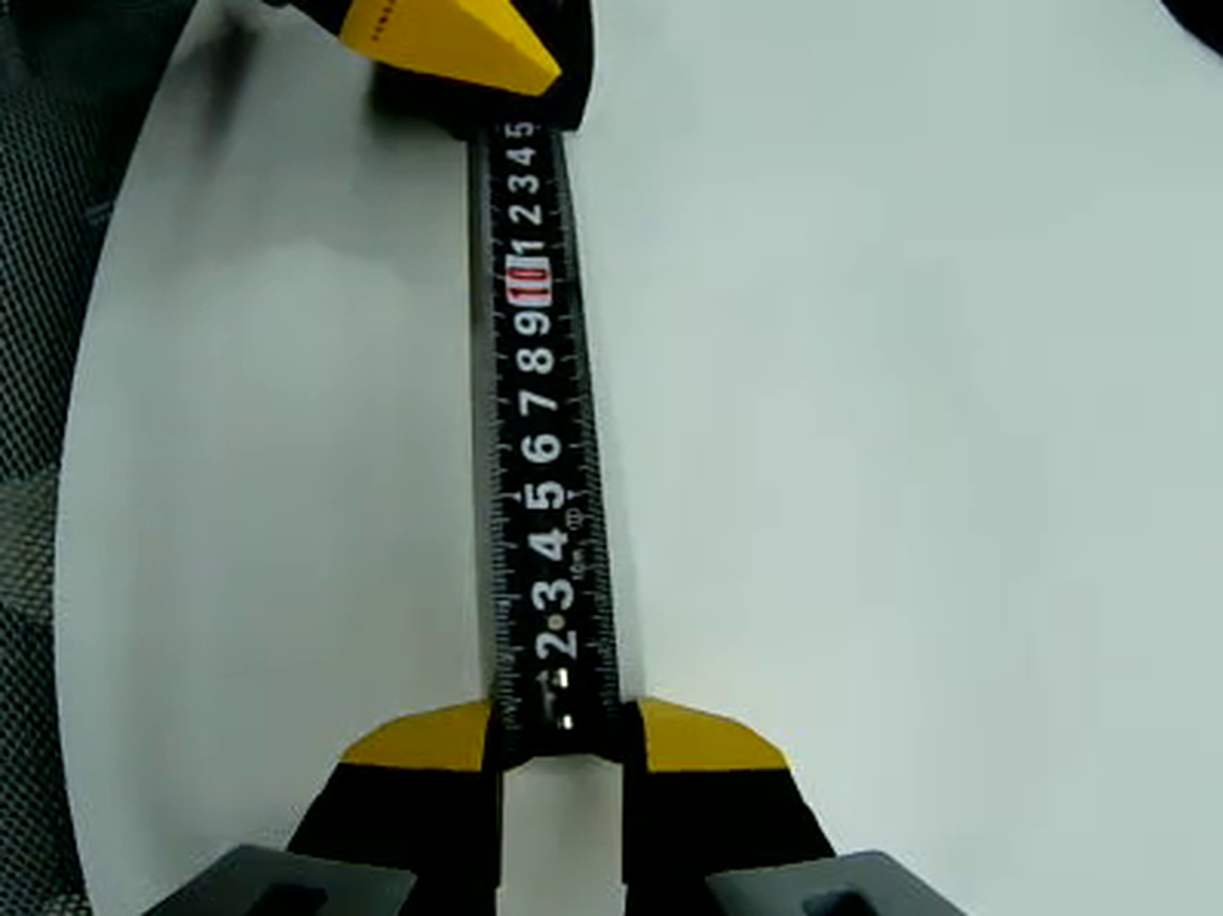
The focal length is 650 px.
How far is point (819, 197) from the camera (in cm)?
16.9
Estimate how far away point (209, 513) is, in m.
0.143
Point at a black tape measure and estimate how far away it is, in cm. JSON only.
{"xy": [553, 687], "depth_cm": 10.7}
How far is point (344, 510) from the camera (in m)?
0.143
